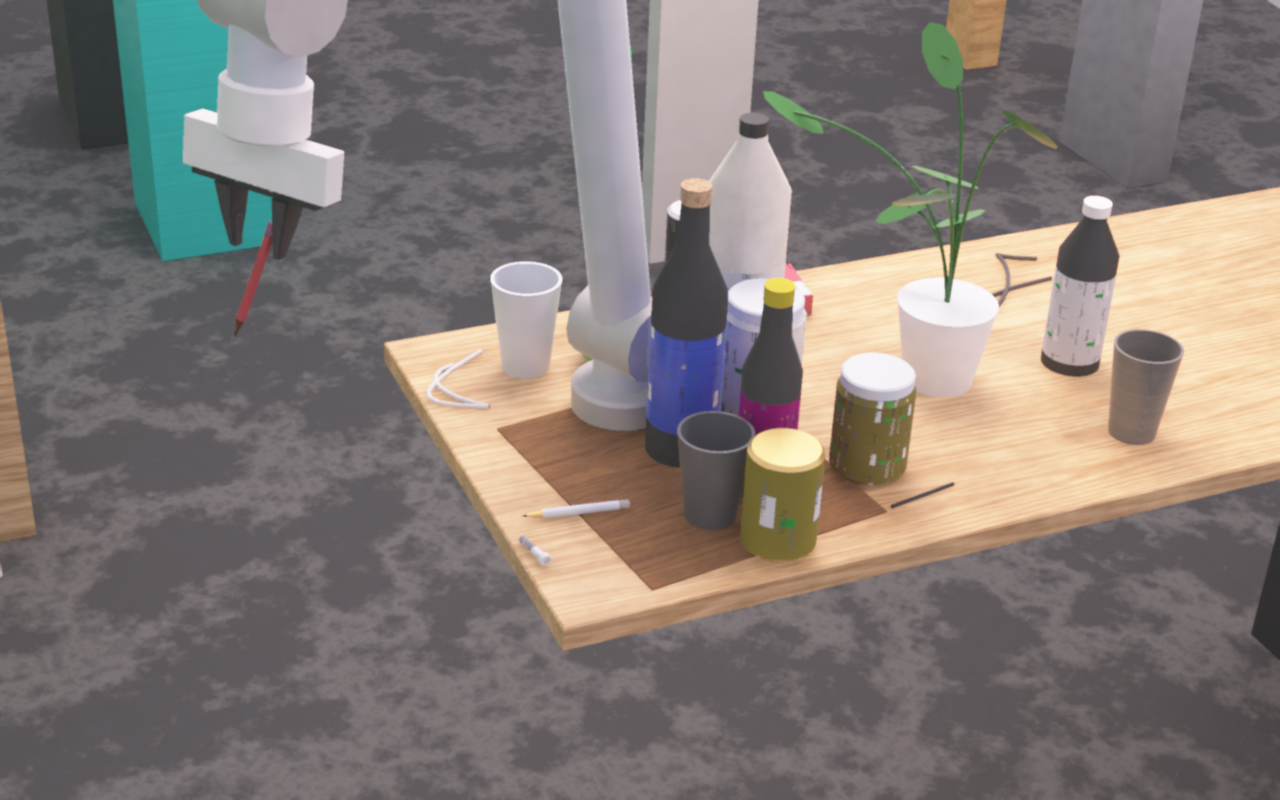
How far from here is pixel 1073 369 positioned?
7.168ft

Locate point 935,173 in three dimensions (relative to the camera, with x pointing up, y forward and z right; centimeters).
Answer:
(24.7, 212.1, 32.2)

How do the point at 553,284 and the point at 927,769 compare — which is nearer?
the point at 553,284

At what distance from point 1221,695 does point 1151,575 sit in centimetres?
31.0

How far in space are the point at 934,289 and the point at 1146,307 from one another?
34.3 cm

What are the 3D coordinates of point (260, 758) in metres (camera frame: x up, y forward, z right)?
(-0.517, 2.809, -0.548)

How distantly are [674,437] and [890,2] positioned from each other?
12.737ft

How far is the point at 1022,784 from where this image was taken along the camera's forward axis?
2823 millimetres

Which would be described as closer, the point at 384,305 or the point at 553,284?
the point at 553,284

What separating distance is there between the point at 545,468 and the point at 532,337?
0.607ft

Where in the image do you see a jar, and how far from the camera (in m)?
(872,418), 1.935 m

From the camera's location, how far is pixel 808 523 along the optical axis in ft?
6.056

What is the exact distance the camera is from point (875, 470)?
1.967 metres

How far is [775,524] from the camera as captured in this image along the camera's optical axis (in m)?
1.837

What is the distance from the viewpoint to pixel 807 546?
6.107ft

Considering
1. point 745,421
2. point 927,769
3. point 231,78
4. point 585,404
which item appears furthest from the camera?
point 927,769

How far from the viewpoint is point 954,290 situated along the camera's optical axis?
214.5cm

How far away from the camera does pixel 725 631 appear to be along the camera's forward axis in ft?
10.171
